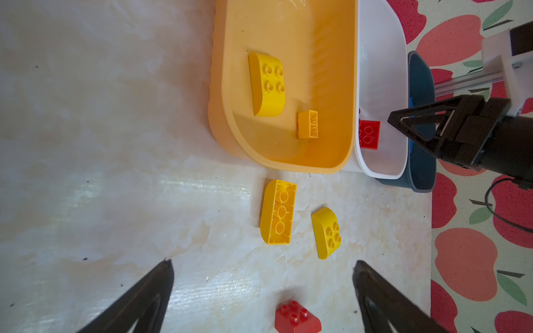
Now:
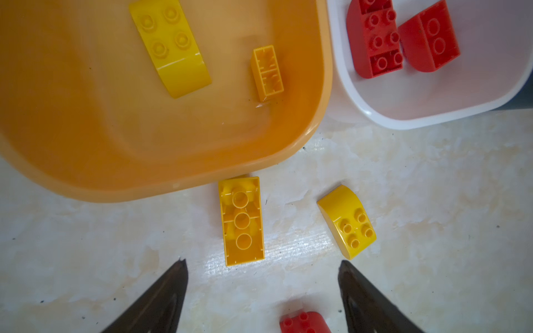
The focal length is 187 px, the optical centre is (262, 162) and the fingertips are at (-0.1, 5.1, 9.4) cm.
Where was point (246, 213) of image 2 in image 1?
[285, 207]
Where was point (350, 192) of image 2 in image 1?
[331, 211]
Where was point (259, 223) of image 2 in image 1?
[291, 216]
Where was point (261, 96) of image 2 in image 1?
[300, 135]
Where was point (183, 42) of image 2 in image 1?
[280, 89]
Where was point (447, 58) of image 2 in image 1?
[370, 147]
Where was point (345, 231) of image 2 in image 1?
[329, 235]
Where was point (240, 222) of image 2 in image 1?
[281, 213]
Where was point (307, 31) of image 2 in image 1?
[343, 114]
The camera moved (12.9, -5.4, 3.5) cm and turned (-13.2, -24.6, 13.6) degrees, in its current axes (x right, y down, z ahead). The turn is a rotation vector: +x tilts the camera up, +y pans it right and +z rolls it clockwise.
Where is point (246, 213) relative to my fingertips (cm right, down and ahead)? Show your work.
Match in image 1: (285, 207)
Lens distortion: small
Without the rotation = (285, 207) rotated by (13.2, 24.6, -13.6) degrees = (381, 148)
Disparity in x = 381 - 246 = 135 px
Pixels from centre = 381 - 262 = 119 px
Depth = (focal length * move right - pixels from centre * move ahead) / disparity = (187 * 12.9 - 119 * 3.5) / 135 = (2412.3 - 416.5) / 135 = 1995.8 / 135 = 14.8 cm
Right of the camera ≈ -1.3 cm
Down from the camera ≈ 3.7 cm
Offset = (right, down, depth) - fingertips = (-1.3, 3.7, 14.8) - (-0.1, 5.1, 9.4) = (-1.2, -1.4, 5.4) cm
Would the fingertips close on that exact spot? no
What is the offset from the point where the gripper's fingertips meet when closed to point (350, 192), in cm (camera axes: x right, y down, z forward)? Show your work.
Match in image 1: (331, 211)
Lens distortion: small
Without the rotation = (331, 211) rotated by (13.2, 24.6, -13.6) degrees = (452, 141)
Disparity in x = 452 - 350 = 102 px
Pixels from centre = 452 - 262 = 190 px
Depth = (focal length * move right - pixels from centre * move ahead) / disparity = (187 * 12.9 - 190 * 3.5) / 102 = (2412.3 - 665) / 102 = 1747.3 / 102 = 17.1 cm
Right of the camera ≈ 8.0 cm
Down from the camera ≈ 2.5 cm
Offset = (right, down, depth) - fingertips = (8.0, 2.5, 17.1) - (-0.1, 5.1, 9.4) = (8.1, -2.6, 7.7) cm
Would the fingertips close on that exact spot? no
